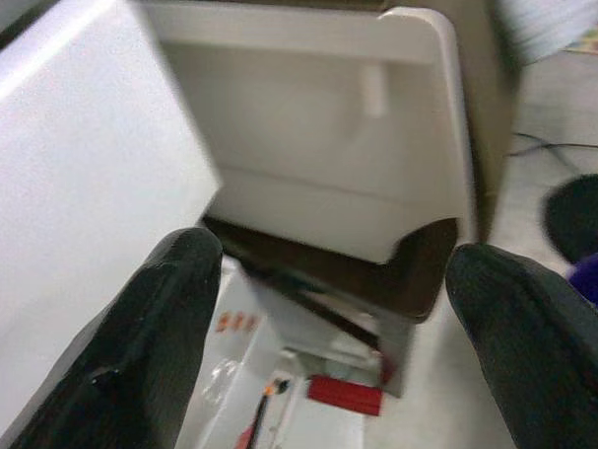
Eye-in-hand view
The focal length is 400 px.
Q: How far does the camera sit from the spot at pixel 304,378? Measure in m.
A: Estimated at 0.765 m.
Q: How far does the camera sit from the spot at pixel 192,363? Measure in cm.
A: Approximately 8.5 cm.
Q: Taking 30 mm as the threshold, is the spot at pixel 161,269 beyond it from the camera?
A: yes
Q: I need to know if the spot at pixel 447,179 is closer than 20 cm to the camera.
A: no
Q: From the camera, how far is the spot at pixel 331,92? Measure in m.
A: 0.226 m from the camera.
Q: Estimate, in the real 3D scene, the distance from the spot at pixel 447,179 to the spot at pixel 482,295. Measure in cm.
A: Roughly 17.5 cm.
